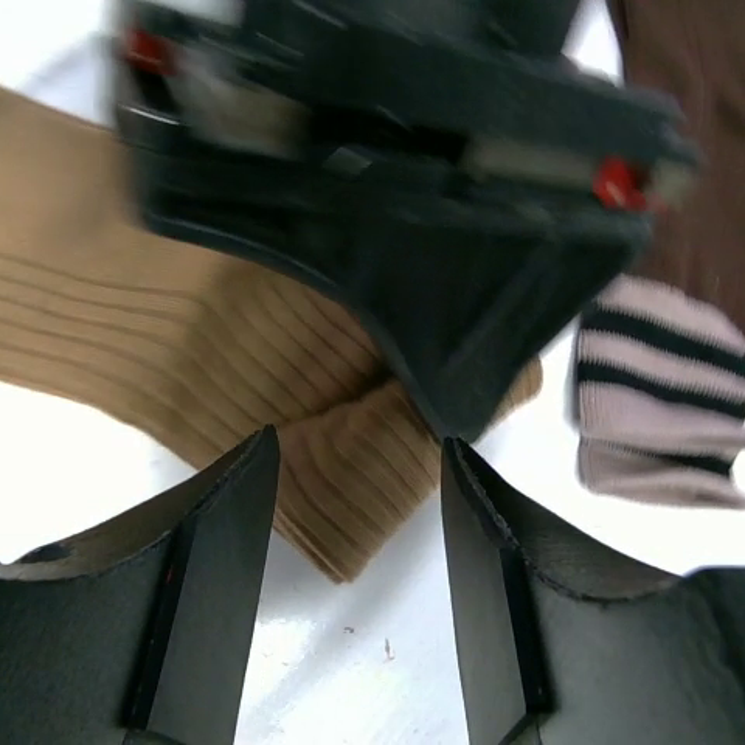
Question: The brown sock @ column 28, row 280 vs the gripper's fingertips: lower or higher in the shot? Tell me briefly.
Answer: The brown sock @ column 28, row 280 is higher in the shot.

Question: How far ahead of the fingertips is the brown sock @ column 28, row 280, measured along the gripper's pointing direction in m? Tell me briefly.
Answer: 0.041 meters forward.

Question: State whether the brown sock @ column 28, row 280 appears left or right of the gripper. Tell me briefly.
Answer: Left, no doubt.

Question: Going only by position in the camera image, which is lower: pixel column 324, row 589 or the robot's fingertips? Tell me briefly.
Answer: In the camera image, pixel column 324, row 589 appears lower than the robot's fingertips.

